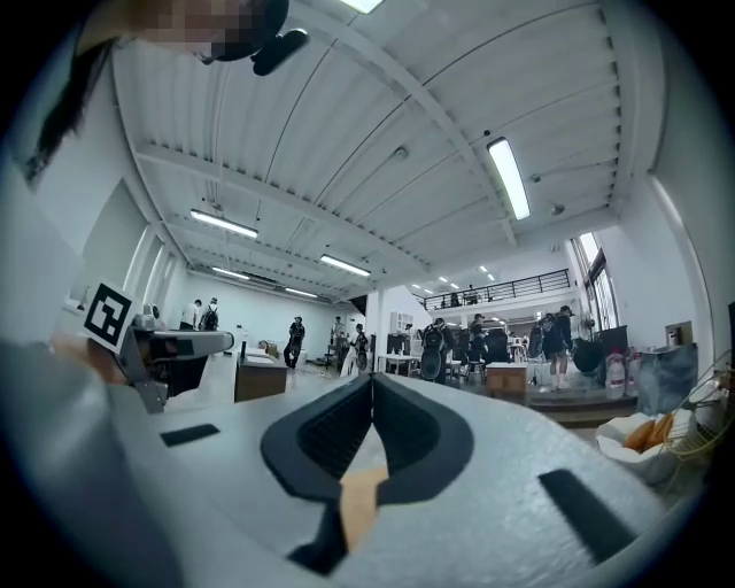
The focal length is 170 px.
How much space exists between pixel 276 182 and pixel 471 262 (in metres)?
3.561

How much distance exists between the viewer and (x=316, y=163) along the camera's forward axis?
1655 mm

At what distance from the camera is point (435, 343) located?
8.729ft

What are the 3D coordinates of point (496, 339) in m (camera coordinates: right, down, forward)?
(2.761, 1.102, 3.240)

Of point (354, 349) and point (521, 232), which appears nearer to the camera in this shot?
point (521, 232)

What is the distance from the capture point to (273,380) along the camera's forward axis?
56.54 inches

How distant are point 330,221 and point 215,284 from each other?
494.7 cm

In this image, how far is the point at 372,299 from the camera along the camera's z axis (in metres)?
5.530

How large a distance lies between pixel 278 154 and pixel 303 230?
149.1cm

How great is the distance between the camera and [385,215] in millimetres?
2455

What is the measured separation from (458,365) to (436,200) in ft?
9.175

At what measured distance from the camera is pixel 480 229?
2.470 m

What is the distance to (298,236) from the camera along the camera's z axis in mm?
3114

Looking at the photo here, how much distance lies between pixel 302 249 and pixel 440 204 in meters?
2.892

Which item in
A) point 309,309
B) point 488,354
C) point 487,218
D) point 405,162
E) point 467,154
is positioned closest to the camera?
point 467,154

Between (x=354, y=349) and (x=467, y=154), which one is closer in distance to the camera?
(x=467, y=154)

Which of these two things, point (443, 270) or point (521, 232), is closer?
point (521, 232)

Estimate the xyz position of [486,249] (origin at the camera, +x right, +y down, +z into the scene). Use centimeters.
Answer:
(219.3, -75.4, 289.8)

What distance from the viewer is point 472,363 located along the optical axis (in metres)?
3.370

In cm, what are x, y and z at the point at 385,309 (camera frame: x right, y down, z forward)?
(41.0, 58.1, 493.9)

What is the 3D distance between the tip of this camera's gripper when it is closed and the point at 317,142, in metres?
2.093

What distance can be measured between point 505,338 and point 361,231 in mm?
3721

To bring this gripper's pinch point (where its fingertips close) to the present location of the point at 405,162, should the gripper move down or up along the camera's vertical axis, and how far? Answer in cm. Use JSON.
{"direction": "up", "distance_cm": 141.4}

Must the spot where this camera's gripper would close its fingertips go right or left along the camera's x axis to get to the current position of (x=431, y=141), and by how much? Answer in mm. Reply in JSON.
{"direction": "right", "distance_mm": 589}

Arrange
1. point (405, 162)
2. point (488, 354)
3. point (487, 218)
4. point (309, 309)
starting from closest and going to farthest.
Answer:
point (405, 162) → point (487, 218) → point (488, 354) → point (309, 309)

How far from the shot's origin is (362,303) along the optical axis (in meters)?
5.880

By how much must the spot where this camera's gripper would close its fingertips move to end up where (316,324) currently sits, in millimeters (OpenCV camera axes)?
(-2001, 1236, 6006)
